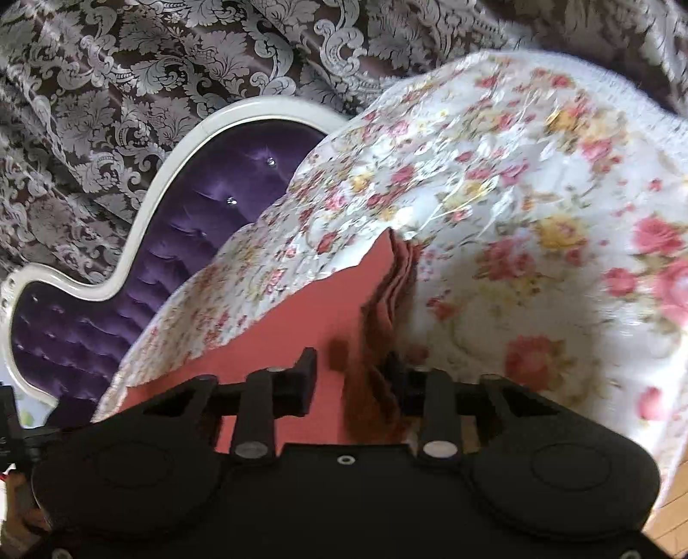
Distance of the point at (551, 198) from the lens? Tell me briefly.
Seen from the camera, the point at (551, 198) lies at a depth of 14.3 cm.
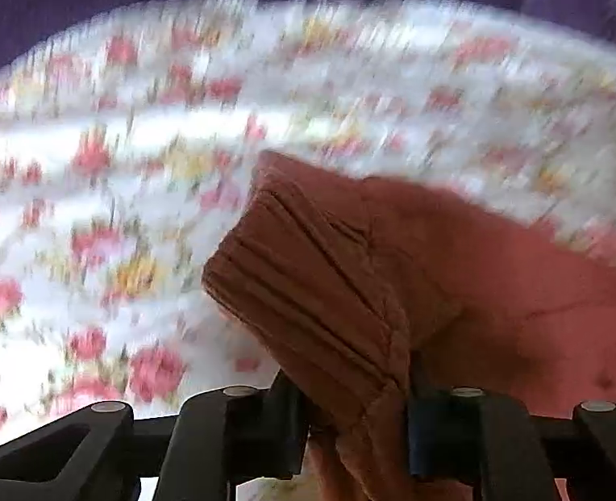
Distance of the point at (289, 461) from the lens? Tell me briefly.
Seen from the camera, the point at (289, 461) lies at a depth of 10.2 cm.
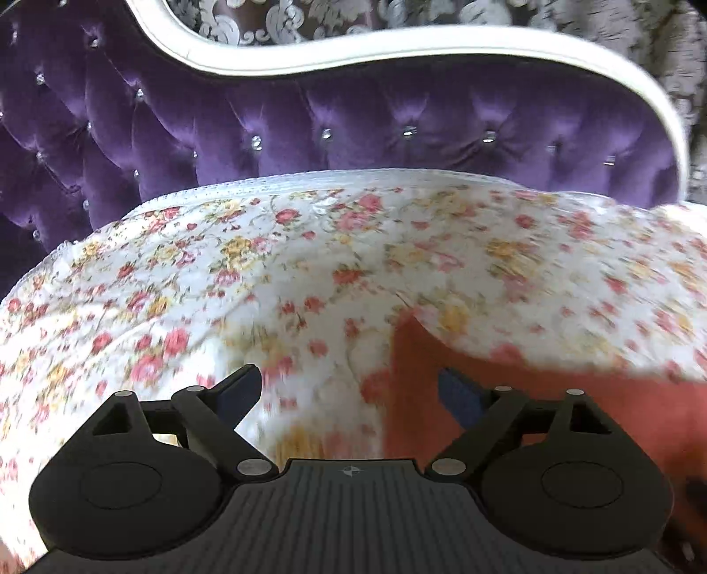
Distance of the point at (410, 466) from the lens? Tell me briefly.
Seen from the camera, the point at (410, 466) lies at a depth of 6.2 cm.
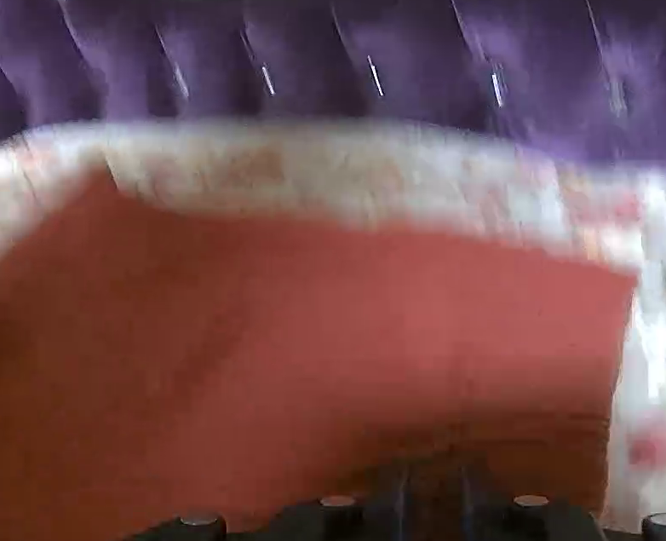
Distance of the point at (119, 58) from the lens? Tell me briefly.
Seen from the camera, the point at (119, 58) lies at a depth of 57.3 cm.
